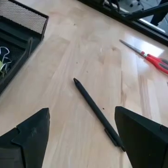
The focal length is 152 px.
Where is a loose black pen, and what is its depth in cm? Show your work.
Position in the image: (97, 112)
Endpoints: (75, 78), (123, 151)
Size in the image = √((123 − 75)² + (151 − 78)²) = 87 px
Real size ≈ 14.1 cm
Distance = focal length × real size / size in the image = 152 × 14.1 / 87 = 24.6 cm
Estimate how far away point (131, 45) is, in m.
0.468
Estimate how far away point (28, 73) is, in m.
0.254
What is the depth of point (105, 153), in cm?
21.0
